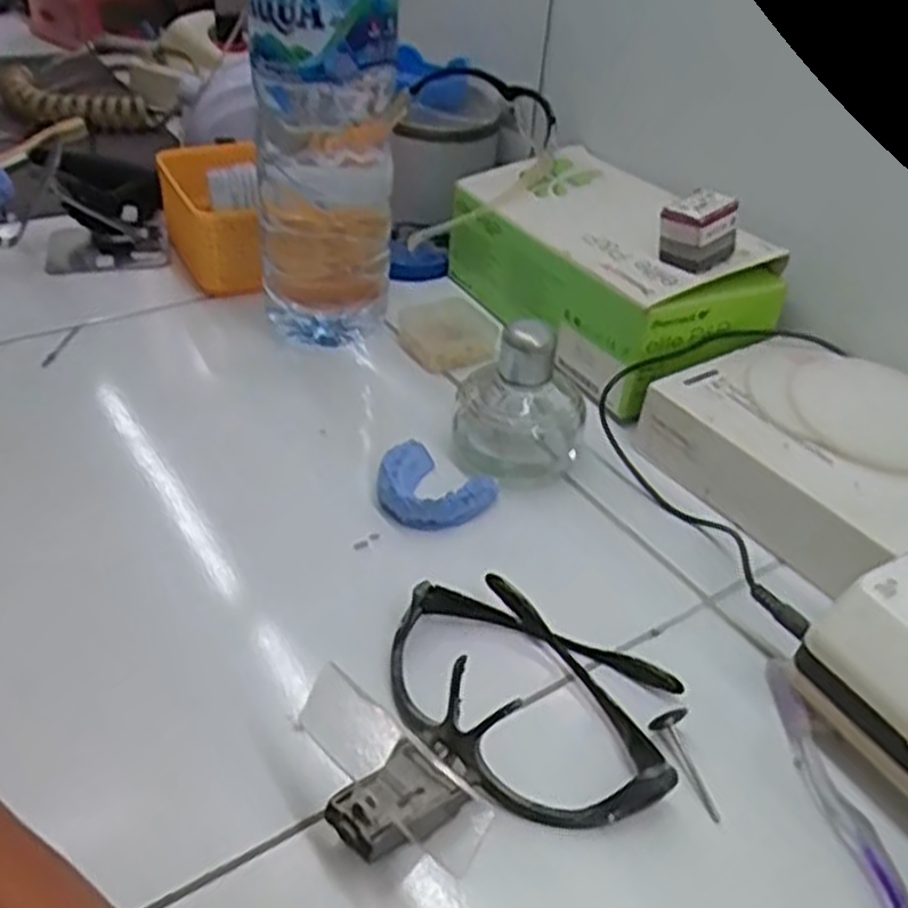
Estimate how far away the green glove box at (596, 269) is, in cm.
61.5
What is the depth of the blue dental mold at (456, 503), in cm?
48.3
